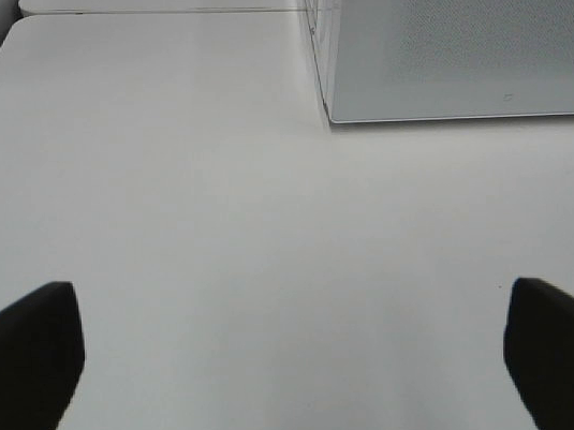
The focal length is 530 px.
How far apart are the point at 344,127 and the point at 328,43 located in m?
0.096

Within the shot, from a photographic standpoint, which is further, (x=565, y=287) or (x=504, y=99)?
(x=504, y=99)

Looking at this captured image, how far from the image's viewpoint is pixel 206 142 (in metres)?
0.522

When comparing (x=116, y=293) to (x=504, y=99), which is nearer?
(x=116, y=293)

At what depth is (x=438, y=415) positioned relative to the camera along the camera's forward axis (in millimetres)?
351

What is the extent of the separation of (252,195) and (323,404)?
0.634 feet

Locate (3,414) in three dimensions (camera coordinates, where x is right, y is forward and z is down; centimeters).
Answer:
(-4.8, 9.4, 3.4)

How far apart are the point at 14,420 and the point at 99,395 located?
28.8cm

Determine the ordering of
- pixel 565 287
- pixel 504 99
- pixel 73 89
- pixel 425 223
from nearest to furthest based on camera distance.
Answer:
pixel 565 287 < pixel 425 223 < pixel 504 99 < pixel 73 89

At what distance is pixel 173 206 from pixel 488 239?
0.269 m

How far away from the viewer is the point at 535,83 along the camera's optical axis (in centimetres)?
48.8

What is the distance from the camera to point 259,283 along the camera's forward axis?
416 mm

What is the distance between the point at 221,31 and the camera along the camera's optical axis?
2.133ft

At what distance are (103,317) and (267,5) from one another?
0.470 metres

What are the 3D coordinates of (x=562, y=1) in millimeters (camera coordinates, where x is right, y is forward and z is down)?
(225, 423, -174)

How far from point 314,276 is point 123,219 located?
0.173 m

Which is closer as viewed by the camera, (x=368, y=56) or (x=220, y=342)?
(x=220, y=342)

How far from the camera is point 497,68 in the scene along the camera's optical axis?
1.550 ft

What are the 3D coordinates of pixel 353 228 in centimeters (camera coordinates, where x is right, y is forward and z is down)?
(5.7, 45.1, 1.2)

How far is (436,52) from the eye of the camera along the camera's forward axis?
0.455m

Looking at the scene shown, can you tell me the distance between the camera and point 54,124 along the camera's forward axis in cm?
54.2

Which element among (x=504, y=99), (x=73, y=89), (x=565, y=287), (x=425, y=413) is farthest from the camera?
(x=73, y=89)

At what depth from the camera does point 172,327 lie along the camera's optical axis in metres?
0.393
